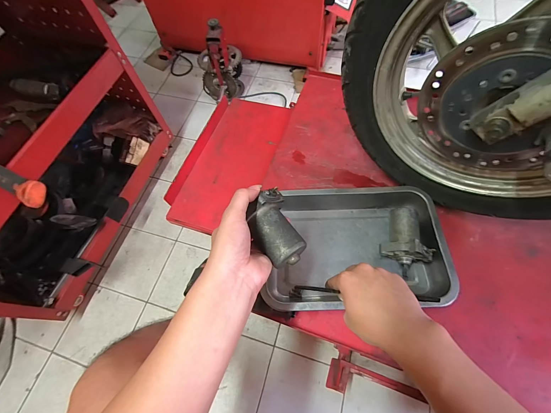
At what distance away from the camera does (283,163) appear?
0.583 meters

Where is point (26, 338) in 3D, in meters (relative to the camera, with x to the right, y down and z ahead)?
(-0.716, 0.382, 0.761)

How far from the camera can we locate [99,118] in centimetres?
84.1

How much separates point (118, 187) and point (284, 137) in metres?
0.621

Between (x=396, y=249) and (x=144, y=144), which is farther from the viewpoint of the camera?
(x=144, y=144)

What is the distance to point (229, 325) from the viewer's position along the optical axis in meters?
0.249

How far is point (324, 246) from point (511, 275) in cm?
31.7

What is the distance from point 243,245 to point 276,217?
0.225 ft

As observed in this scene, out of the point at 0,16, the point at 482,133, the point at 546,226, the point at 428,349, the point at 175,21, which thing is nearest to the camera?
the point at 428,349

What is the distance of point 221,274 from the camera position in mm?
257

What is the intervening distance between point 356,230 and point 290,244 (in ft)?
0.776

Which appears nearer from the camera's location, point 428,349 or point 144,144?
point 428,349

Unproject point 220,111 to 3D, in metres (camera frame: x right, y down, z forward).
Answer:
(-0.137, -0.236, 0.654)

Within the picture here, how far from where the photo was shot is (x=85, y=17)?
24.68 inches

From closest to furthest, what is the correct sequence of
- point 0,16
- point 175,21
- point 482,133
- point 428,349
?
1. point 428,349
2. point 482,133
3. point 0,16
4. point 175,21

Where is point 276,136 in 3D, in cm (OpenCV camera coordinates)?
(0.2, -16.3, 61.7)

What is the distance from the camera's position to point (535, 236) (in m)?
0.482

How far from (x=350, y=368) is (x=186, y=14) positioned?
1412mm

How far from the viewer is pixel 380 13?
1.092 ft

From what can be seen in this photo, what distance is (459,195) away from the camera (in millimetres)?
454

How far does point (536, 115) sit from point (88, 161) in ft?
3.418

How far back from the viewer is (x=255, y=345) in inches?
28.41

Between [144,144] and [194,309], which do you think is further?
[144,144]
